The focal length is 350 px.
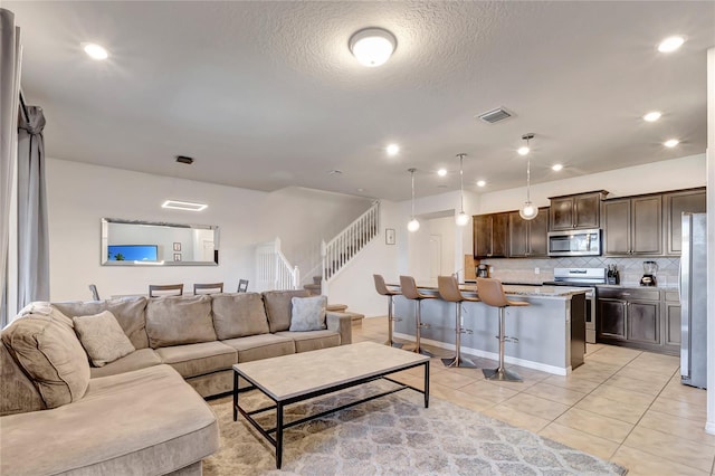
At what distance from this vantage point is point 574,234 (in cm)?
585

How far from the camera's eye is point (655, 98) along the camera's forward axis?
3.16 m

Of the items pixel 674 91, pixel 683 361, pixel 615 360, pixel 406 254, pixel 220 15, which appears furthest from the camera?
pixel 406 254

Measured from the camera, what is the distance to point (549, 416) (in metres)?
2.87

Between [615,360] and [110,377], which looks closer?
[110,377]

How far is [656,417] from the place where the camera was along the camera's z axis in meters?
2.84

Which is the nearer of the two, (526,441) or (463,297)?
(526,441)

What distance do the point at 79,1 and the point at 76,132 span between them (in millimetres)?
2628

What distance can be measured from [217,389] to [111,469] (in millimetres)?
1696

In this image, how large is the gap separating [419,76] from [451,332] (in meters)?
3.63

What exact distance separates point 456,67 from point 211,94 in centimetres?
212

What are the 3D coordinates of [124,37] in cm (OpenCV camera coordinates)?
(-156, -134, 231)

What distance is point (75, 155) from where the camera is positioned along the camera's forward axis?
4.94 meters

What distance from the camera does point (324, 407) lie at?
299 cm

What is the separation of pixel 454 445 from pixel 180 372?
7.37ft

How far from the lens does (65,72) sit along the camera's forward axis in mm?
2738

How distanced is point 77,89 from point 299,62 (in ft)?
6.75

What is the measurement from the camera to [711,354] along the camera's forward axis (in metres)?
2.54

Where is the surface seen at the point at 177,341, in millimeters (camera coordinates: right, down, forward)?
(-1752, 1003, 3359)

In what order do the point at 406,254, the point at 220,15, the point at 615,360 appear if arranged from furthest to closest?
the point at 406,254 → the point at 615,360 → the point at 220,15

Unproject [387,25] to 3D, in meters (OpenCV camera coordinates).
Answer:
(0.19, -1.34, 2.19)

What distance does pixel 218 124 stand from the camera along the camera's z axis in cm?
376
